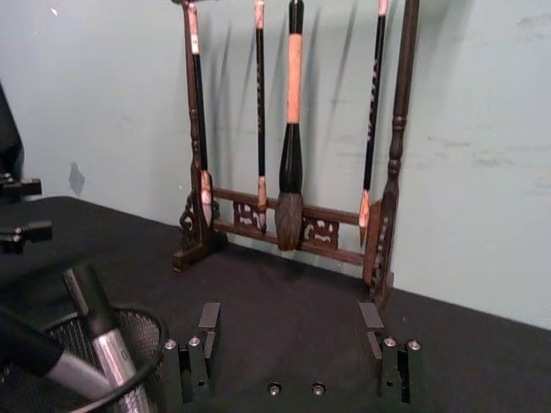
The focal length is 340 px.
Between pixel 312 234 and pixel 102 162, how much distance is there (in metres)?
0.505

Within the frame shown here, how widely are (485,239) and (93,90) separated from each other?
67.3cm

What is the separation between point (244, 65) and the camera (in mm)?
440

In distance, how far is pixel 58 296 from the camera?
1.310 ft

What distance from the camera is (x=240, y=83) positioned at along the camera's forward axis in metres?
0.450

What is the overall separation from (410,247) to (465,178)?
9.7cm

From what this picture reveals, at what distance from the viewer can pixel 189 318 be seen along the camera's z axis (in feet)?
1.179

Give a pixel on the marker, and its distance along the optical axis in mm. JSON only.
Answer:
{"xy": [95, 340], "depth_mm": 206}

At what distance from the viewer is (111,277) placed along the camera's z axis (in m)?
0.439

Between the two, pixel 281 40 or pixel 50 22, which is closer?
pixel 281 40

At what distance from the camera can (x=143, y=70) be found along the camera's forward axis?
0.548 m

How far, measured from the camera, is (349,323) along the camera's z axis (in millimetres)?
349

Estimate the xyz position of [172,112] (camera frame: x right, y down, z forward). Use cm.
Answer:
(-16.1, -15.1, 53.9)

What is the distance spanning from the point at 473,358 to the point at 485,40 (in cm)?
28.3

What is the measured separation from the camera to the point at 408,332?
33.3 cm

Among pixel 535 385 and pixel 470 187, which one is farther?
pixel 470 187

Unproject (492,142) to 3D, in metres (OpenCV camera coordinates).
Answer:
(0.206, -0.061, 0.317)

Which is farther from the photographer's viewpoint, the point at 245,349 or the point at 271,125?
the point at 271,125
